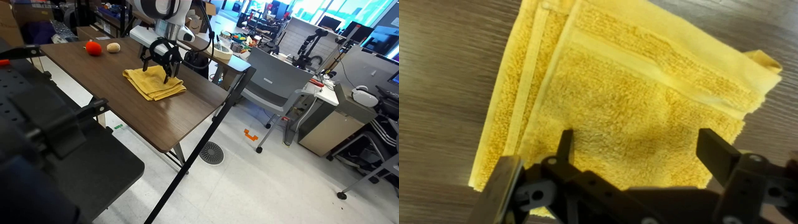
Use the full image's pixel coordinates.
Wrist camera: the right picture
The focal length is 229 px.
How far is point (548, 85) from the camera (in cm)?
15.2
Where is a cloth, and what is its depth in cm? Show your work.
Location: (617, 93)
Edges: (492, 95), (765, 95)
Size in pixels = 765 - 492 = 273 px
Physical size: about 19.1 cm
Depth = focal length * physical size / size in pixels = 229 * 19.1 / 273 = 16.0 cm
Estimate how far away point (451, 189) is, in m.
0.185
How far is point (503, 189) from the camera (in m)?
0.092
